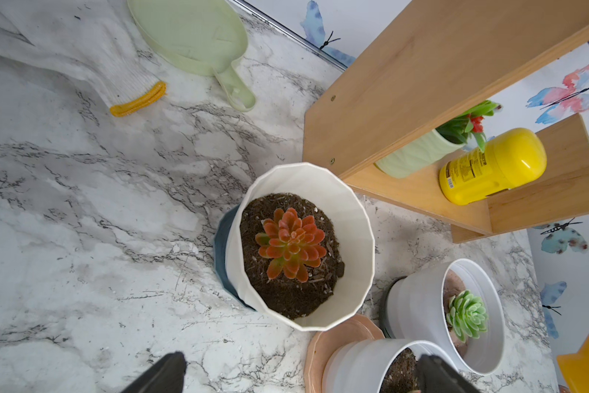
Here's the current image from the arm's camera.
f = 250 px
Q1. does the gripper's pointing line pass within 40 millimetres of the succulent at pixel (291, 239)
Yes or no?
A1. yes

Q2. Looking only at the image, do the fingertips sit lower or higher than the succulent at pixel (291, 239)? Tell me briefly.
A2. The fingertips are lower in the image.

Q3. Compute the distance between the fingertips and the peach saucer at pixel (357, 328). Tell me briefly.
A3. Distance from the fingertips to the peach saucer: 280 millimetres.

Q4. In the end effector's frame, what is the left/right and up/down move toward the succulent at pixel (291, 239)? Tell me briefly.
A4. It's 8 millimetres left and 24 millimetres down.

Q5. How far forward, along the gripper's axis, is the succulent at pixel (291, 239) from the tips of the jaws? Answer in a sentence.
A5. Along where the gripper points, the separation between its tips and the succulent at pixel (291, 239) is 133 millimetres.

